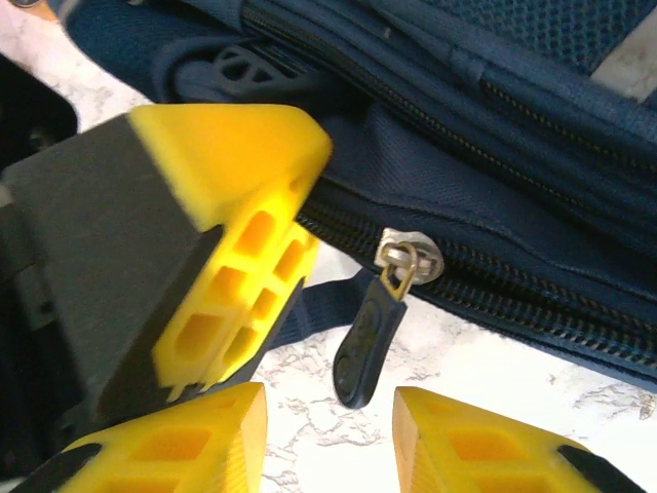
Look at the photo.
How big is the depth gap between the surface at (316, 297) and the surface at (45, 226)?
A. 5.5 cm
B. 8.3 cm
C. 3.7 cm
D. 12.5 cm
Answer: D. 12.5 cm
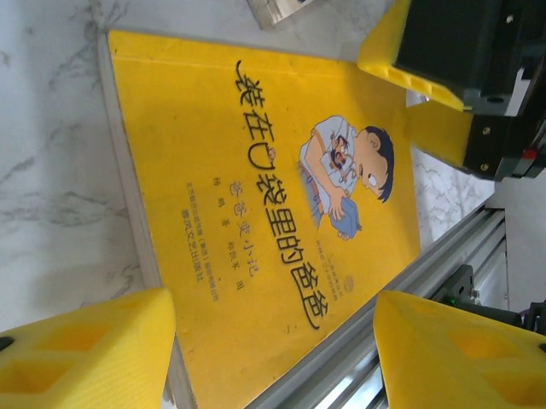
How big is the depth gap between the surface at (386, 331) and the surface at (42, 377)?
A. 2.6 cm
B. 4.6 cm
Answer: A. 2.6 cm
